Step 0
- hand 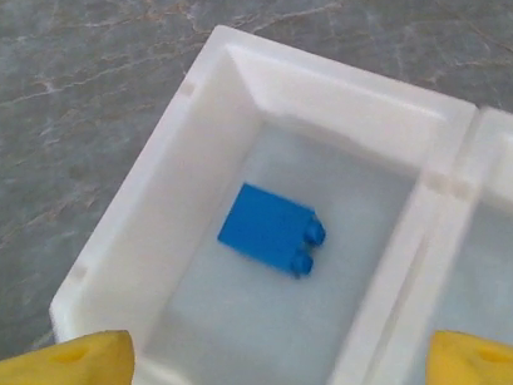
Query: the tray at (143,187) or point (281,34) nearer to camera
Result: the tray at (143,187)
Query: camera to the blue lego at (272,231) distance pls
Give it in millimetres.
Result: 232 mm
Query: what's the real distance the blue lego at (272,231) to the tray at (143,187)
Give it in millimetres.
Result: 63 mm
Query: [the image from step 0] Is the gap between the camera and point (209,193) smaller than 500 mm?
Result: yes
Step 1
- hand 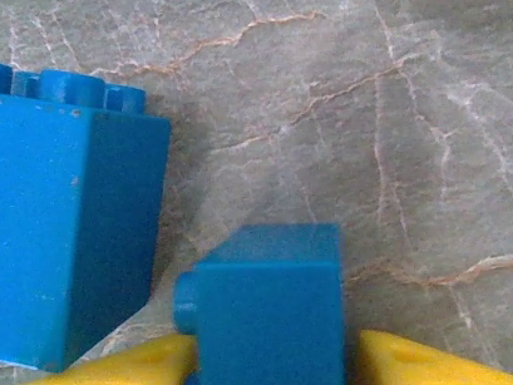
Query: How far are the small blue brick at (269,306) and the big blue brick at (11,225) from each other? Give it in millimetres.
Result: 38 mm
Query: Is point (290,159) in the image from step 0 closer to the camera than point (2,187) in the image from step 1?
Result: no
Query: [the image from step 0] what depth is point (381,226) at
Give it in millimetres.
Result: 252 mm
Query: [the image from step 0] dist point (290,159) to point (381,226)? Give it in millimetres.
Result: 62 mm
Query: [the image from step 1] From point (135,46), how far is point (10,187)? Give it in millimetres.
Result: 41 mm
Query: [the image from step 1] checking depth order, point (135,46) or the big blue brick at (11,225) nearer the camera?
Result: the big blue brick at (11,225)
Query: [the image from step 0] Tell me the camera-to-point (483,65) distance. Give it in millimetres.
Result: 268 mm
